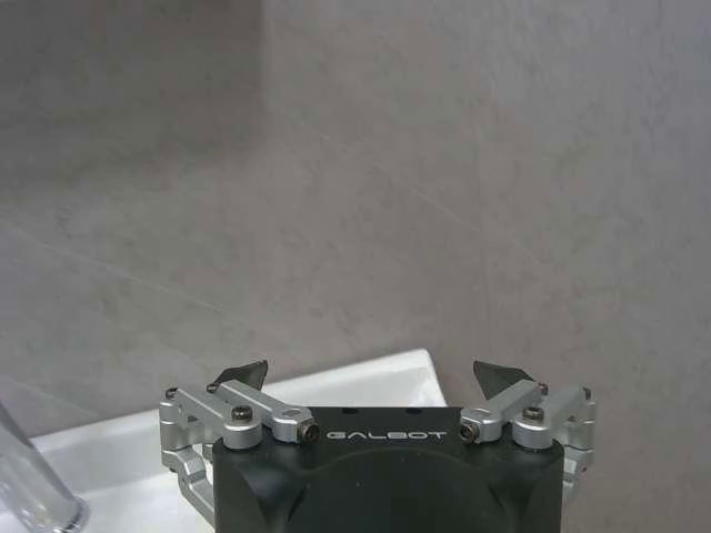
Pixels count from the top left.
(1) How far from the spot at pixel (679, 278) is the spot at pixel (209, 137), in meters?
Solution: around 0.525m
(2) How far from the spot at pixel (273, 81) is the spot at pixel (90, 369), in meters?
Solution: around 0.338m
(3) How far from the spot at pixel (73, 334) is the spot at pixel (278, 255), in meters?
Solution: around 0.217m
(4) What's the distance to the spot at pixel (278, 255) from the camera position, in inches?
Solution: around 16.7in
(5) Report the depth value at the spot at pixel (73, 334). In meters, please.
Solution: around 0.425m
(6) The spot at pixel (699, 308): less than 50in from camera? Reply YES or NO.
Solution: YES
